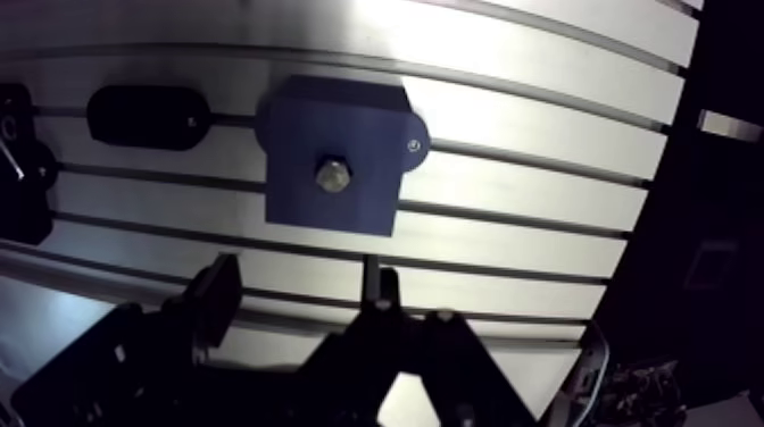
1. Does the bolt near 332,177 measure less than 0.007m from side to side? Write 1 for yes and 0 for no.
0
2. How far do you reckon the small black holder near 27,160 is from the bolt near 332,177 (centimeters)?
28.5cm
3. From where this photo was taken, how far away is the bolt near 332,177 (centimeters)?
22.3cm
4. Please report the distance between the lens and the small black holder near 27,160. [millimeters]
282mm
